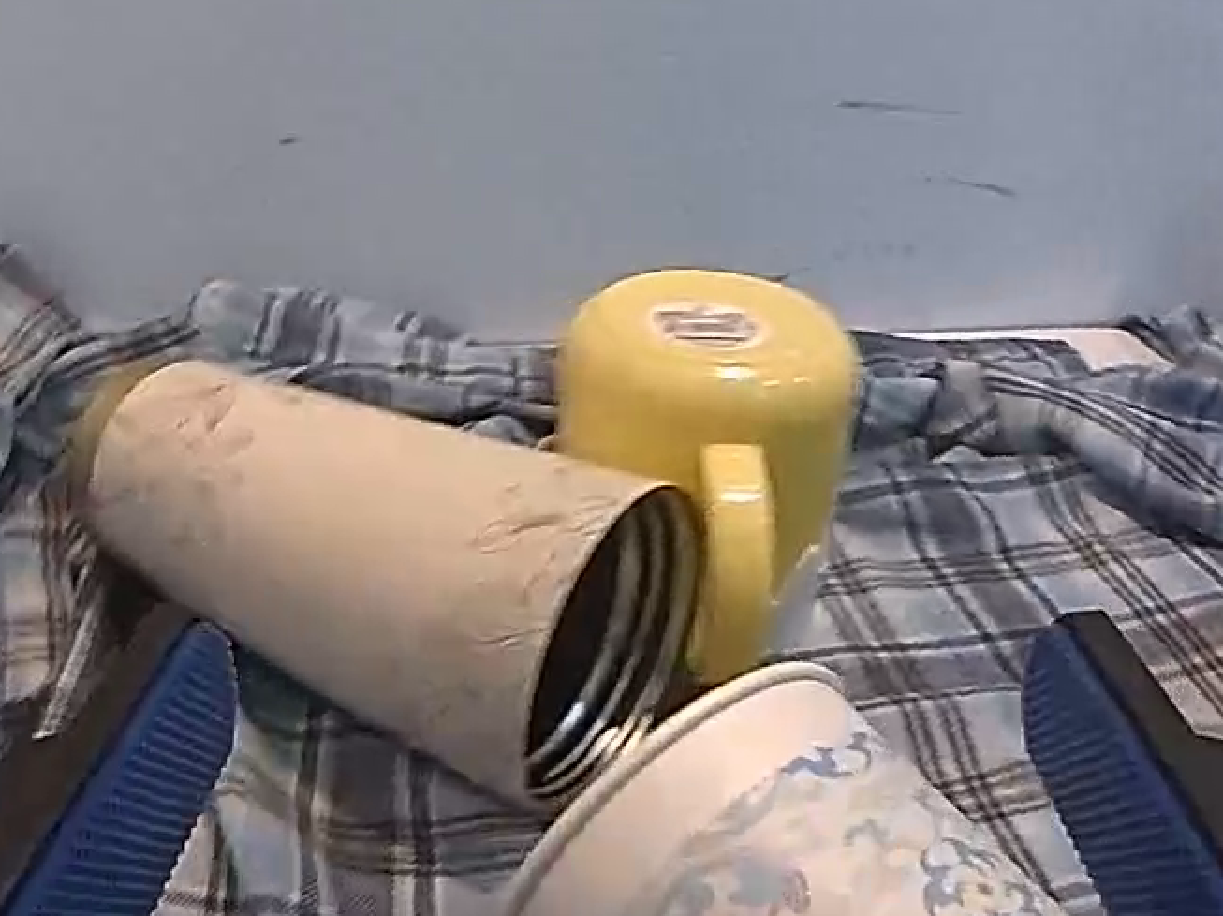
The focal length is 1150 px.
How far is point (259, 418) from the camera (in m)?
0.283
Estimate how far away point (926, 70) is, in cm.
50.5
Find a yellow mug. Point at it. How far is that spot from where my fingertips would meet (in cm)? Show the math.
Where the fingertips would meet: at (626, 608), depth ≈ 13.1 cm
Yellow mug: at (720, 384), depth ≈ 29.0 cm
Forward = object depth - fingertip depth = 29.0 - 13.1 = 15.9 cm
Right of the fingertips ≈ 2.3 cm
Down from the fingertips ≈ -1.6 cm
Straight-line distance = √(forward² + right² + down²) = √(15.9² + 2.3² + (-1.6)²) = 16.1 cm
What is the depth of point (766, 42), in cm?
48.2
